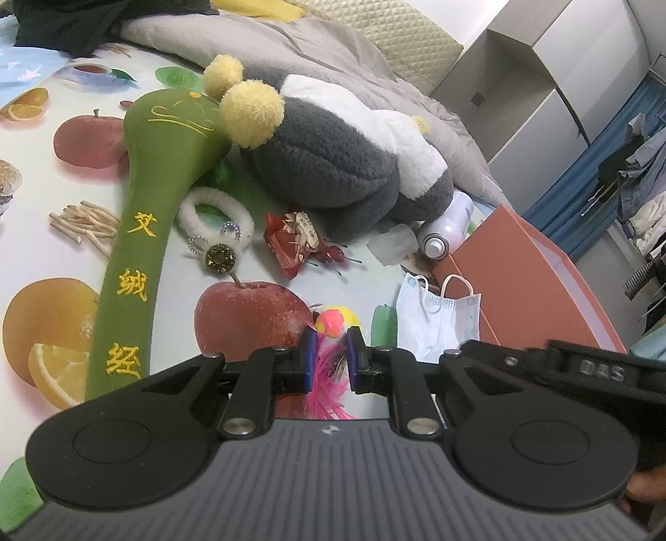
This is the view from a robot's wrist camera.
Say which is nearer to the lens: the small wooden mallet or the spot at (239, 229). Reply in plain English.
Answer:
This image doesn't seem to have a small wooden mallet in it.
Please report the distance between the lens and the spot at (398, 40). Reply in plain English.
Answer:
Close to 148.6 cm.
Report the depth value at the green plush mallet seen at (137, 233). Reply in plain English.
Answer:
It's roughly 13.9 cm from the lens.
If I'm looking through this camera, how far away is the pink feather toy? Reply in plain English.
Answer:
I'd say 14.3 cm.
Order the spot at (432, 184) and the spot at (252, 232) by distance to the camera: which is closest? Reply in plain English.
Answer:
The spot at (252, 232) is the nearer one.
